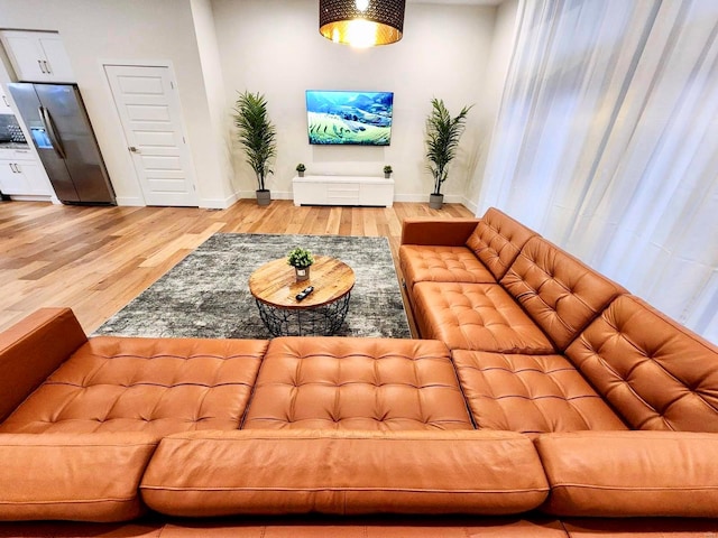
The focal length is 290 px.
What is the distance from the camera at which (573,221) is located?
2.28 metres

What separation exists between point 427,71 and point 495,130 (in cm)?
191

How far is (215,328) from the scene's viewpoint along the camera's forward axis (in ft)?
7.21

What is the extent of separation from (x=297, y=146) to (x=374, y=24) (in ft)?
11.4

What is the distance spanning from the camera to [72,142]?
439cm

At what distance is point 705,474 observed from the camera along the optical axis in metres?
0.64

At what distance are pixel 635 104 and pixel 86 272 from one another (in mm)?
4629

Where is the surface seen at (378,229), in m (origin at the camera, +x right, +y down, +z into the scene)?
(0.28, -0.57, 4.22)

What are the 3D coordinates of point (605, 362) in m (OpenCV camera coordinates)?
(1.06, 0.40, 1.26)

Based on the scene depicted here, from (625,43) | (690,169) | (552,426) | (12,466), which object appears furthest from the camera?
(625,43)

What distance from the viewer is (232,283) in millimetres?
2781

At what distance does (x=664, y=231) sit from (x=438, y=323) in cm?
135

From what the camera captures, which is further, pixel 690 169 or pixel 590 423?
pixel 690 169

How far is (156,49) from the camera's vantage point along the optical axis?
158 inches

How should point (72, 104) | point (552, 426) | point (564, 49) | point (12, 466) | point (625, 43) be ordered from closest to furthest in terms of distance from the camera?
point (12, 466), point (552, 426), point (625, 43), point (564, 49), point (72, 104)

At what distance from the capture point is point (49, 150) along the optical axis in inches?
173

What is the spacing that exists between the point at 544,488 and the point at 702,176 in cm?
179

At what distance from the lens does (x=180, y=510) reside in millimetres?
614

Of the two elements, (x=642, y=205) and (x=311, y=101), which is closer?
(x=642, y=205)

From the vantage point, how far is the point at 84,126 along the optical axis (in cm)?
432

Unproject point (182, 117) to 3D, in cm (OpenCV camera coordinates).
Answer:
(-263, -226, 435)

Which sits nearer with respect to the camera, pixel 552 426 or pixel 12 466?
pixel 12 466

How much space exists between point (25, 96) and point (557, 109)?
6.72 meters
